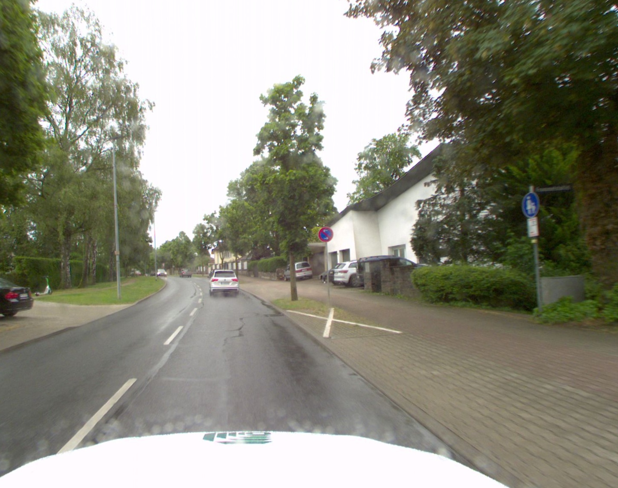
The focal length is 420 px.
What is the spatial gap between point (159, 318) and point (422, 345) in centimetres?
849

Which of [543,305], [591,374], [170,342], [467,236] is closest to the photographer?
[591,374]

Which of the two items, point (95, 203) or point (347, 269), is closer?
point (95, 203)

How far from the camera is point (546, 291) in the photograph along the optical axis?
11202 mm

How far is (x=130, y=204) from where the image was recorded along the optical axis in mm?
31523

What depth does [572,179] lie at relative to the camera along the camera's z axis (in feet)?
37.8

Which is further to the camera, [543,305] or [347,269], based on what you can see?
[347,269]

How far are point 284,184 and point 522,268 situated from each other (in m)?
9.99

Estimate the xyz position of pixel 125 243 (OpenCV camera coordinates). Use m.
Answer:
(-27.20, -0.11, 57.86)

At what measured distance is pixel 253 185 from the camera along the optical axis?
19528 mm

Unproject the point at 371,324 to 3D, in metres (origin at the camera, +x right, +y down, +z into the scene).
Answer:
(1.44, 2.01, 10.72)

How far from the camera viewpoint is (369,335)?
9.31 metres

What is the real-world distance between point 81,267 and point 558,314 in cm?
4228

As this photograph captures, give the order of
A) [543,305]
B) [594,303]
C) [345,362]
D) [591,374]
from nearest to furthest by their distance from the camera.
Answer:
[591,374], [345,362], [594,303], [543,305]

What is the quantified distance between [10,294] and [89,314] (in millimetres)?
2733

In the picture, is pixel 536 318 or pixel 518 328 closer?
pixel 518 328

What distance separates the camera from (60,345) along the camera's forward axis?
792 cm

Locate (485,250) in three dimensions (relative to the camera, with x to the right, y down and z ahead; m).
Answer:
(6.21, 0.28, 16.74)

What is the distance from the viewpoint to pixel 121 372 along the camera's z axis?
18.9 ft

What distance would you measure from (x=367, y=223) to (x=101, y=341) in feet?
86.1

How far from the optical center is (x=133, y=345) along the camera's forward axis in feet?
26.0

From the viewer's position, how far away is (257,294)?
81.9 ft

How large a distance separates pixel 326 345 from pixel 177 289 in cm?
2515
